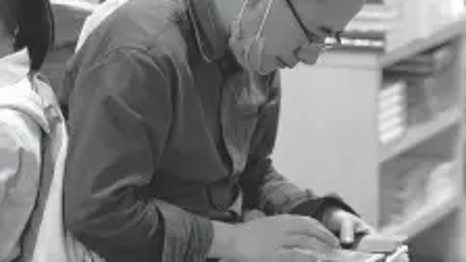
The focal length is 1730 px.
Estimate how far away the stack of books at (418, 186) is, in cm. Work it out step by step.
Edges: (379, 190), (458, 190)
True span ≈ 22.8 cm
Apparent span = 458 - 379 = 79 px
Depth = focal length × true span / apparent span = 1730 × 22.8 / 79 = 499.3 cm
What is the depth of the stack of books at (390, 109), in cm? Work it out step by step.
Edges: (392, 83), (392, 142)
True span ≈ 15.8 cm
Apparent span = 142 - 83 = 59 px
Depth = focal length × true span / apparent span = 1730 × 15.8 / 59 = 463.3 cm
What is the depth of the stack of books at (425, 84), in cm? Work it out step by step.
Edges: (382, 93), (458, 64)
True span ≈ 23.6 cm
Apparent span = √((458 - 382)² + (93 - 64)²) = 81 px
Depth = focal length × true span / apparent span = 1730 × 23.6 / 81 = 504.0 cm
